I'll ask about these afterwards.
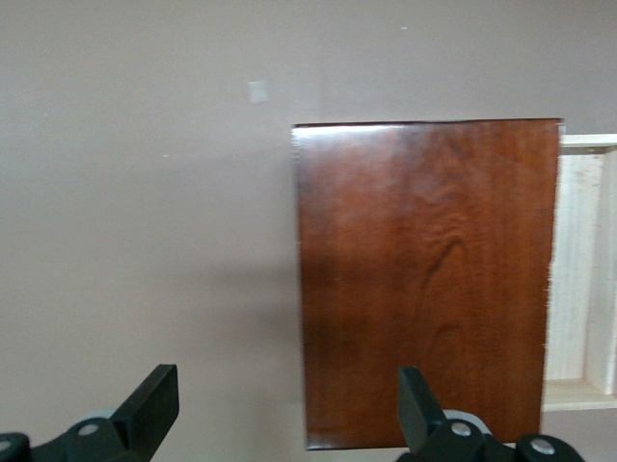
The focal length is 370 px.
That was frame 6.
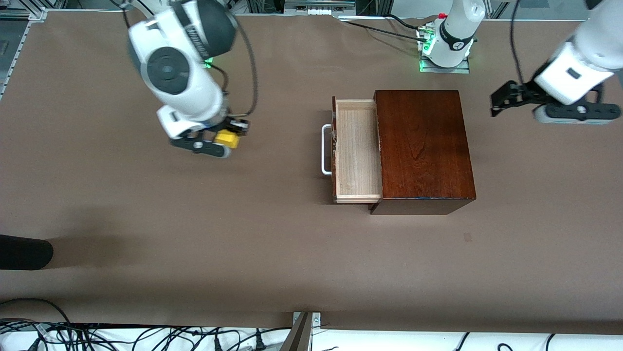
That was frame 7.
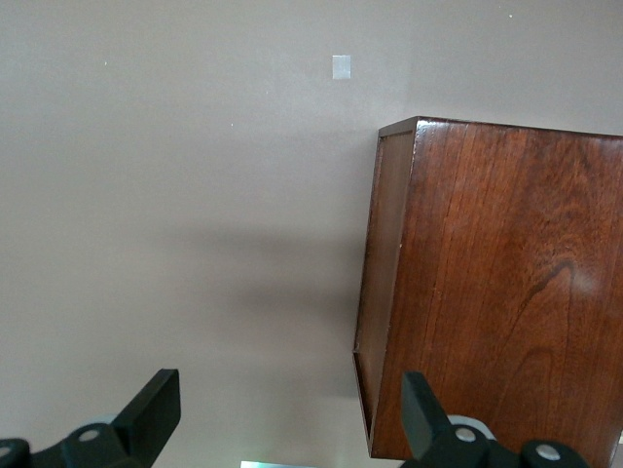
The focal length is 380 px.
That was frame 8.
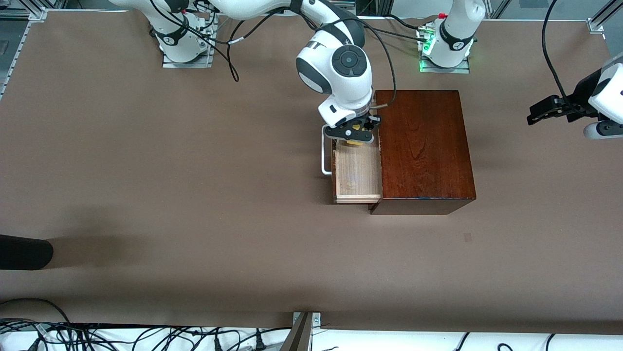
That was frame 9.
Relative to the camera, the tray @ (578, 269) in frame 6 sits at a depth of forty-seven centimetres.
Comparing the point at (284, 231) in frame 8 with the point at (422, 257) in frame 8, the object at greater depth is the point at (284, 231) in frame 8.
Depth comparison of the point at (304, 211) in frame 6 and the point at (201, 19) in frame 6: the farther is the point at (201, 19) in frame 6.
